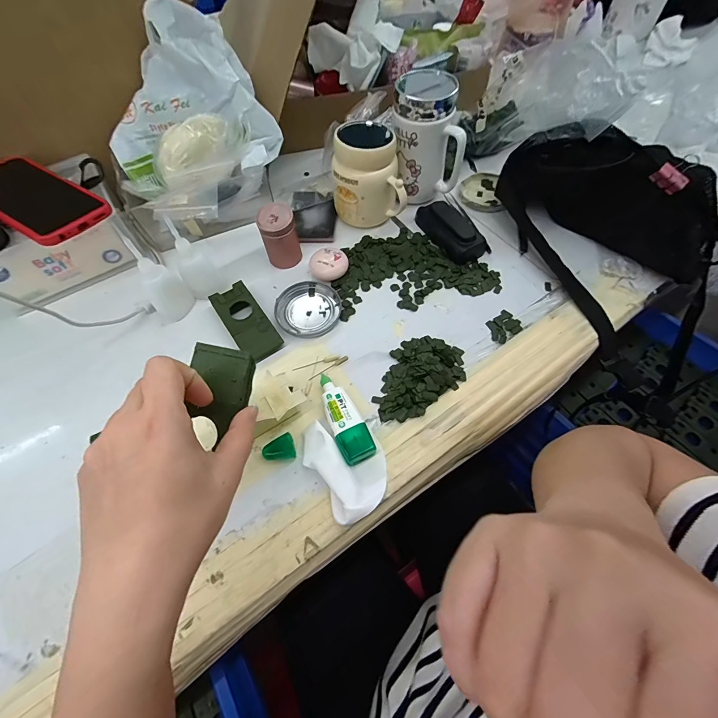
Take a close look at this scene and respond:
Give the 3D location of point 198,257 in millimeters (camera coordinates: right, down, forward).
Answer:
(-185, -117, 398)

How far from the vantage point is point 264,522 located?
316mm

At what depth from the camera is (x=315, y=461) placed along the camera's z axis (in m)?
0.320

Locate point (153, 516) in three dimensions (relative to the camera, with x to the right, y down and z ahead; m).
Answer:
(-0.098, 0.076, 0.165)

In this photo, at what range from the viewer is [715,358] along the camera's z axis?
0.669 m

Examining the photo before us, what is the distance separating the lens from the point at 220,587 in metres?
0.292

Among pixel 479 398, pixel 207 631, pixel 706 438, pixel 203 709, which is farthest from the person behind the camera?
pixel 706 438

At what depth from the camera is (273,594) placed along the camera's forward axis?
0.289 meters

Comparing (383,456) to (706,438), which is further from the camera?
(706,438)

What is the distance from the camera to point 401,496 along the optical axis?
325mm

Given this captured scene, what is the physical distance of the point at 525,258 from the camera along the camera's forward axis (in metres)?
0.453

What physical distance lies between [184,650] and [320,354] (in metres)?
0.281

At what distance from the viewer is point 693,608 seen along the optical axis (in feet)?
0.281

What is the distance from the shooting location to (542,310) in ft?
1.370

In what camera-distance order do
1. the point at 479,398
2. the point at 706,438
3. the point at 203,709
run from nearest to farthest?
the point at 479,398 < the point at 203,709 < the point at 706,438

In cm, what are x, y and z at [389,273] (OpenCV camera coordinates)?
(4.0, -11.1, 44.7)

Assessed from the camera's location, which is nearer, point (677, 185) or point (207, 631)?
point (207, 631)

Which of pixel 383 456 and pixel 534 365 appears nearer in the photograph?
pixel 383 456

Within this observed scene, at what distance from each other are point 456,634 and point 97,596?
0.158 meters

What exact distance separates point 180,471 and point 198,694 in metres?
0.426

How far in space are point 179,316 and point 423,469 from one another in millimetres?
338

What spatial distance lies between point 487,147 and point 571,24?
393mm

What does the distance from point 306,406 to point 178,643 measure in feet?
0.709
